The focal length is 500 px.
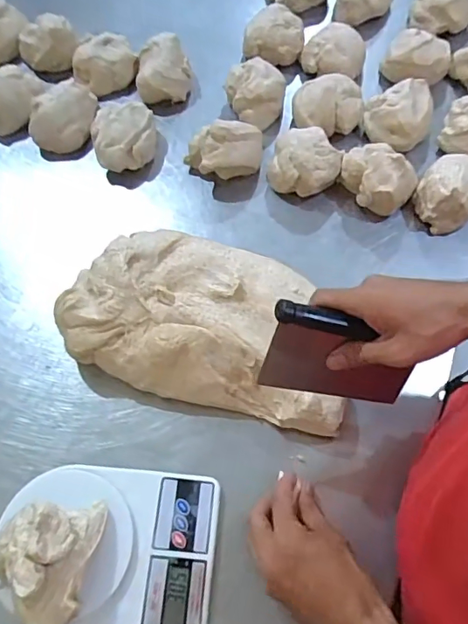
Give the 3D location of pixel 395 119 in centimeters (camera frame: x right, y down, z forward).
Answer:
(22.3, -26.6, 68.9)

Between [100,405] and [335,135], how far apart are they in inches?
19.48

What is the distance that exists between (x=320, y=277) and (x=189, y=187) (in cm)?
22.7

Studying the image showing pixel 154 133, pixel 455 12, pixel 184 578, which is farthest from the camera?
pixel 455 12

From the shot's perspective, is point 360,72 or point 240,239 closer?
point 240,239

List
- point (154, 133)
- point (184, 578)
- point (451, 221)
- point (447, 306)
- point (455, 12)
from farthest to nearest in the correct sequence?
point (455, 12), point (154, 133), point (451, 221), point (184, 578), point (447, 306)

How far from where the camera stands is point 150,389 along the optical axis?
560 mm

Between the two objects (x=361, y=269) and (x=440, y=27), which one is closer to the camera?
(x=361, y=269)

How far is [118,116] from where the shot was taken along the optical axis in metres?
0.69

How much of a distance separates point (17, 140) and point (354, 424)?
61.7 centimetres

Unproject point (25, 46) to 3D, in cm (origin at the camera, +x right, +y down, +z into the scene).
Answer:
(-32.2, -40.9, 77.0)

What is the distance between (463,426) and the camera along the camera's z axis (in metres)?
0.38

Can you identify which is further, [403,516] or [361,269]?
[361,269]

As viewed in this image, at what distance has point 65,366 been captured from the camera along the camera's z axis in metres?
0.60

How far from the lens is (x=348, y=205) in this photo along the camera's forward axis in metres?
0.69

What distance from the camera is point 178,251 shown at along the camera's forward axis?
0.59 metres

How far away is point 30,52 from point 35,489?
25.70 inches

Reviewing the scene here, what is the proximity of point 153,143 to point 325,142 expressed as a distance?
0.789 feet

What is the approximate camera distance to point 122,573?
1.579 feet

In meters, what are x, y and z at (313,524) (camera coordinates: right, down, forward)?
(0.075, 0.203, 0.475)

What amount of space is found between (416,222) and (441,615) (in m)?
0.47

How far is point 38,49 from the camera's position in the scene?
2.517ft

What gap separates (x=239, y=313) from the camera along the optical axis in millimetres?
568
